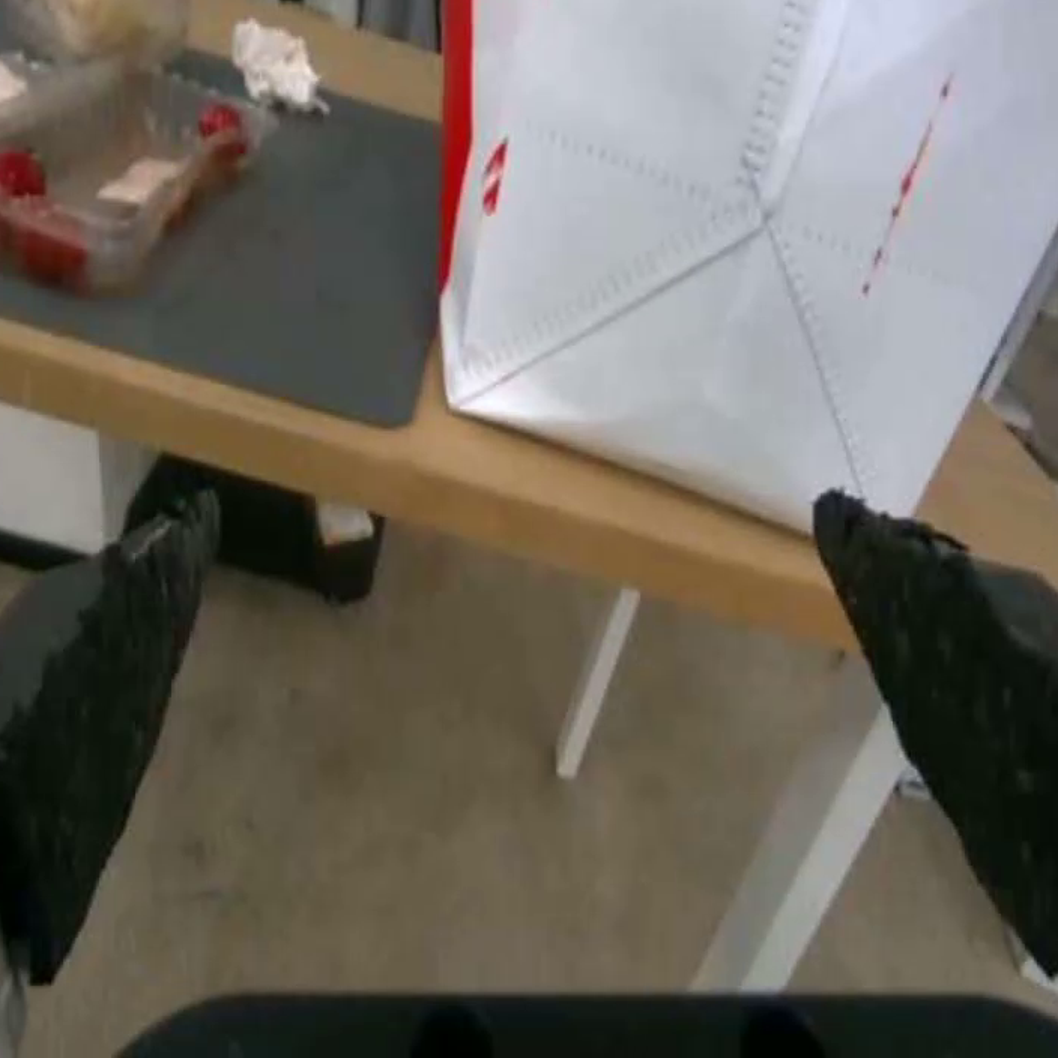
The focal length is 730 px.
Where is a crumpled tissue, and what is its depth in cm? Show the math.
Pixel: (275, 65)
Opposite edges: (244, 84), (308, 56)
Apparent size = √((308 - 244)² + (84 - 56)²) = 70 px
Physical size ≈ 5.2 cm
Distance from the camera = focal length · physical size / apparent size = 730 · 5.2 / 70 = 54.2 cm
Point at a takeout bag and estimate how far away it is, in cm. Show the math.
Pixel: (761, 203)
Opposite edges: (453, 253), (1043, 253)
Apparent size = 1043 - 453 = 590 px
Physical size ≈ 21.9 cm
Distance from the camera = focal length · physical size / apparent size = 730 · 21.9 / 590 = 27.1 cm
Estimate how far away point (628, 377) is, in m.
0.296
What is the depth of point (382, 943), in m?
1.025
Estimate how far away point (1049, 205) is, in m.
0.251
